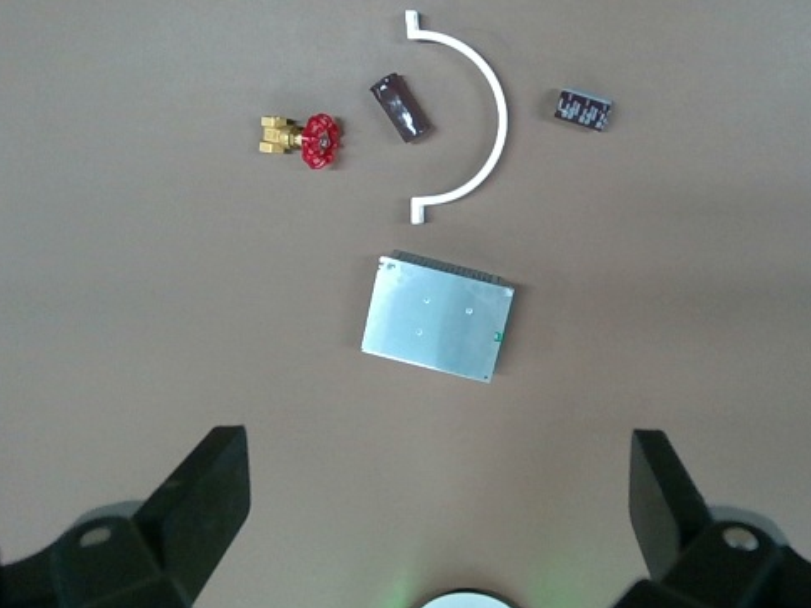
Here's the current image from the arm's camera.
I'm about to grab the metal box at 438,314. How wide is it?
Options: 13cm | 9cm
13cm
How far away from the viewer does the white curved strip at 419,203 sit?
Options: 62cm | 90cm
62cm
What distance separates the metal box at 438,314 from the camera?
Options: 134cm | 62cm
62cm
